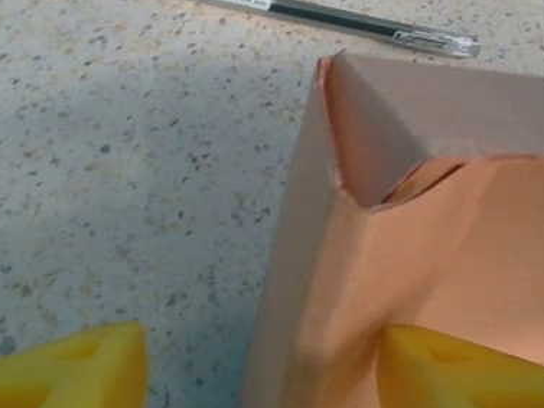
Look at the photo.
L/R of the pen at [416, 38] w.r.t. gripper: Right.
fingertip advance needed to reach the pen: 15.8 centimeters.
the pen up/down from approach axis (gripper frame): Up 0.8 centimeters.
